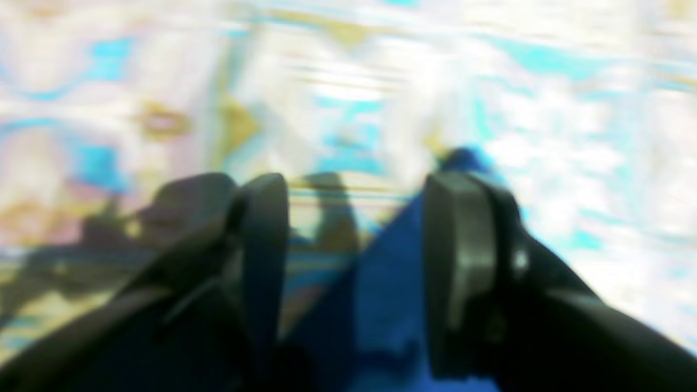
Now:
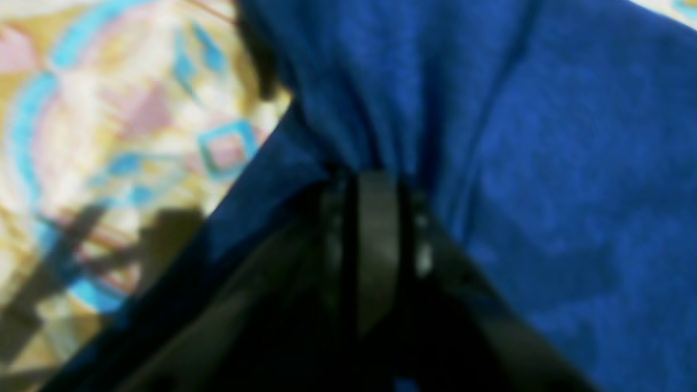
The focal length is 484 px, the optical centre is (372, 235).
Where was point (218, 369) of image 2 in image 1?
on the gripper
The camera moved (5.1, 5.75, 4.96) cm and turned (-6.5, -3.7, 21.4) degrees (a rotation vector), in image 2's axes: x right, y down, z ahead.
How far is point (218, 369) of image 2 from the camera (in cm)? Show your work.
Same point in image 1: it moves with the camera, so can't triangulate
Depth: about 6.6 cm
